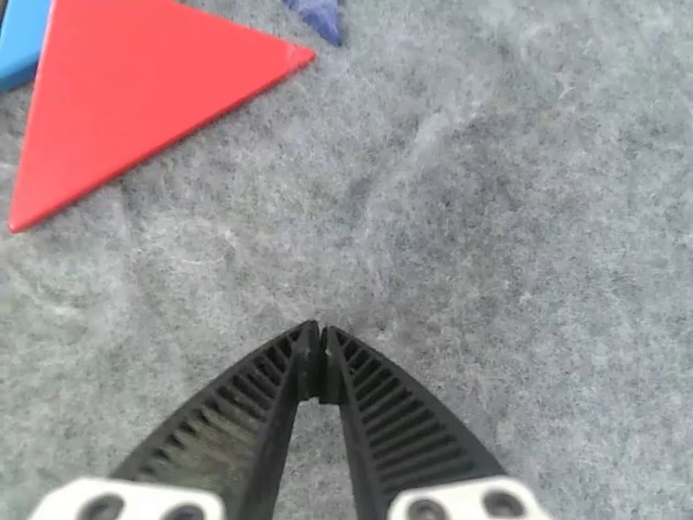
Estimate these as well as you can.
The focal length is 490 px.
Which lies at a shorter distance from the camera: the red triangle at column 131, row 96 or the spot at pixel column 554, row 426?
red triangle at column 131, row 96

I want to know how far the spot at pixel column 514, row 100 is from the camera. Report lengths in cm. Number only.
16.4

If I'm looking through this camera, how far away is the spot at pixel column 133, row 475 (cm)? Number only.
7.9

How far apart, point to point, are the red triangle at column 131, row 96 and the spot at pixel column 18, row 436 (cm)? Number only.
9.3

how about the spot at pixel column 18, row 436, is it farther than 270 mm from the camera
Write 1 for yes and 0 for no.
0

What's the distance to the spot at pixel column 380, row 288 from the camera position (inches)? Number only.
5.8

